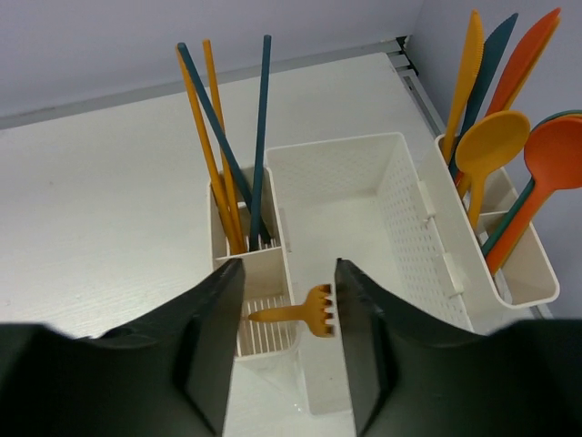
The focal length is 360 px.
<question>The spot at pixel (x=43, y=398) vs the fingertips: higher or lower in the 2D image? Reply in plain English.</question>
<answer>The spot at pixel (x=43, y=398) is lower in the 2D image.</answer>
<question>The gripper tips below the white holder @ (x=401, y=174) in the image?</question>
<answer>Yes.</answer>
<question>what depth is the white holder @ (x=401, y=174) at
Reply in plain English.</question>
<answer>The camera depth at the white holder @ (x=401, y=174) is 31.2 cm.</answer>
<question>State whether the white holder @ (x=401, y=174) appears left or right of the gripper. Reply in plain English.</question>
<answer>To bring the tool in line with the white holder @ (x=401, y=174), nudge it right.</answer>
